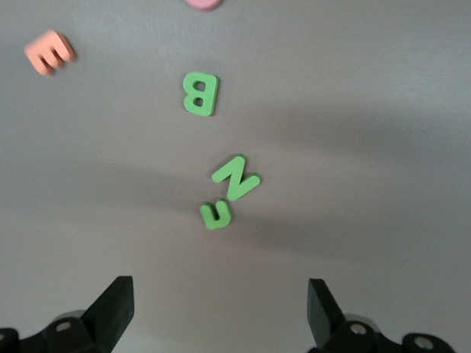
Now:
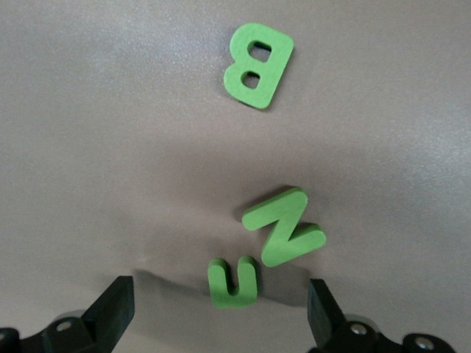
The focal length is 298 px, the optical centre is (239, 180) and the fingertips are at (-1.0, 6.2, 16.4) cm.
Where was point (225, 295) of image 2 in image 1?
[213, 221]
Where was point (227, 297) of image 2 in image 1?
[214, 222]
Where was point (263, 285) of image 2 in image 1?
[234, 212]
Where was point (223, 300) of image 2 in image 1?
[212, 224]
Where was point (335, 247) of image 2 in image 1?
[269, 183]
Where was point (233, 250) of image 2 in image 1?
[213, 195]
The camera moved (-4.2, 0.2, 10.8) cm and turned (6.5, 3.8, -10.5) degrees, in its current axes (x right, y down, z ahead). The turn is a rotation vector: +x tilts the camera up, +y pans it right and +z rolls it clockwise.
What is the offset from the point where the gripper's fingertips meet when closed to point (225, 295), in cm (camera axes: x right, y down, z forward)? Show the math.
Match in image 1: (213, 221)
Lens distortion: small
Corrected for the turn = (213, 221) rotated by (-6.5, -3.8, 10.5) degrees = (182, 249)
Disparity in y = 249 - 295 = -46 px
Pixels from centre = 249 - 180 = 69 px
Depth = (focal length * move down - pixels from centre * move ahead) / disparity = (298 * 0.2 - 69 * 10.8) / (-46) = (59.6 - 745.2) / (-46) = -685.6 / (-46) = 14.9 cm
Right of the camera = (x - centre x) * depth / focal length = (225 - 239) * 14.9 / 298 = -0.7 cm
Down from the camera = (y - centre y) * depth / focal length = (295 - 180) * 14.9 / 298 = 5.8 cm
Offset = (right, down, depth) - fingertips = (-0.7, 5.8, 14.9) - (-1.0, 6.2, 16.4) = (0.3, -0.4, -1.5) cm
If I closed now, would that point be between the fingertips? yes
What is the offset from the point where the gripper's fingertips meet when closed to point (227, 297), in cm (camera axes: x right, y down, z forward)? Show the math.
Match in image 1: (214, 222)
Lens distortion: small
Corrected for the turn = (214, 222) rotated by (-6.5, -3.8, 10.5) degrees = (183, 250)
Disparity in y = 250 - 297 = -47 px
Pixels from centre = 250 - 180 = 70 px
Depth = (focal length * move down - pixels from centre * move ahead) / disparity = (298 * 0.2 - 70 * 10.8) / (-47) = (59.6 - 756) / (-47) = -696.4 / (-47) = 14.8 cm
Right of the camera = (x - centre x) * depth / focal length = (227 - 239) * 14.8 / 298 = -0.6 cm
Down from the camera = (y - centre y) * depth / focal length = (297 - 180) * 14.8 / 298 = 5.8 cm
Offset = (right, down, depth) - fingertips = (-0.6, 5.8, 14.8) - (-1.0, 6.2, 16.4) = (0.4, -0.4, -1.6) cm
If I closed now, would that point be between the fingertips? yes
